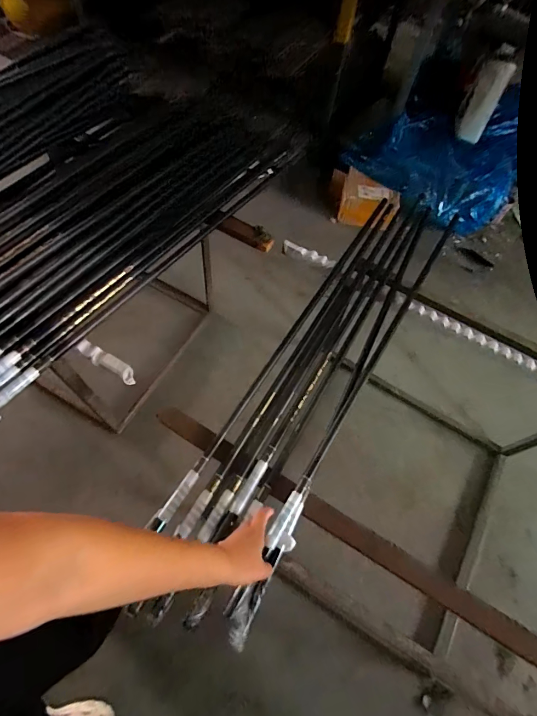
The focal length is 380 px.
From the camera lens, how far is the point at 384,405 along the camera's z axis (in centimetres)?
127.8

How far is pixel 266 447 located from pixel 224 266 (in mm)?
871

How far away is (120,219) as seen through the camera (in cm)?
77.1

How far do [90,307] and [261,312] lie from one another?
85.4cm

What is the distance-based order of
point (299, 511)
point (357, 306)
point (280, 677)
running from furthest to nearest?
point (280, 677) > point (357, 306) > point (299, 511)

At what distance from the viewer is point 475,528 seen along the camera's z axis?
42.53 inches

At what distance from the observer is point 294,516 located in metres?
0.614

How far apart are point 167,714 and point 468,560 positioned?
0.871 metres

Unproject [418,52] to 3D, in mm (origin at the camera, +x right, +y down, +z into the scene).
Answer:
(602, -1220, 1512)

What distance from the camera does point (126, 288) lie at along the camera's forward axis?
2.427ft

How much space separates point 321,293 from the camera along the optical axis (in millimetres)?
824

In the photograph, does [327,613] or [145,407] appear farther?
[145,407]

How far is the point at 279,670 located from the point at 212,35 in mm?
1962

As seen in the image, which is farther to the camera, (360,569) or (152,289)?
(152,289)

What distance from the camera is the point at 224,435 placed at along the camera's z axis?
67.2 cm

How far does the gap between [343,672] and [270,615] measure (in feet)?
0.758

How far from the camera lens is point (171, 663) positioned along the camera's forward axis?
1.015 meters

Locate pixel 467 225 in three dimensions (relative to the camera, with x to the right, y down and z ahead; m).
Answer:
(0.796, -0.529, 1.511)

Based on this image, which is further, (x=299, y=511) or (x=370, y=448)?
(x=370, y=448)

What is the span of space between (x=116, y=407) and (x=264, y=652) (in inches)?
32.20

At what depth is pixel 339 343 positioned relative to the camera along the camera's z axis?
0.770m

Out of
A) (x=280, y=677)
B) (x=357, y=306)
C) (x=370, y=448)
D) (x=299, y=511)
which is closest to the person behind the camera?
(x=299, y=511)

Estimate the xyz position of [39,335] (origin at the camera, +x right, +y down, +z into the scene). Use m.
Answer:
(-0.399, -0.039, 0.658)
